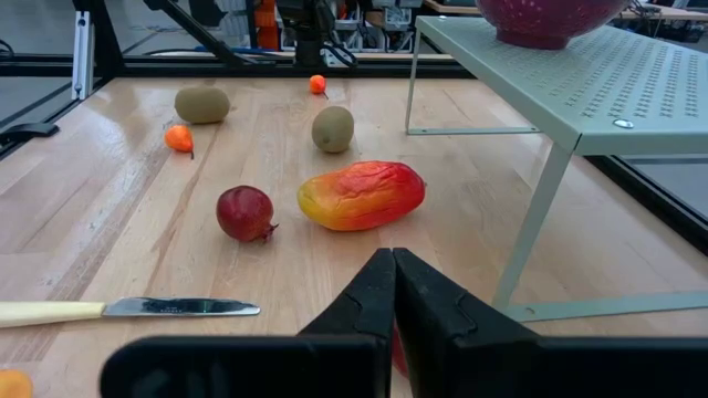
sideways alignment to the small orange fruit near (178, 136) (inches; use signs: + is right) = -9.1
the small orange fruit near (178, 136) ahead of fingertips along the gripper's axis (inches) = 13.5
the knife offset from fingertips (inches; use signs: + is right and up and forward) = -9.6, -4.1, 4.1
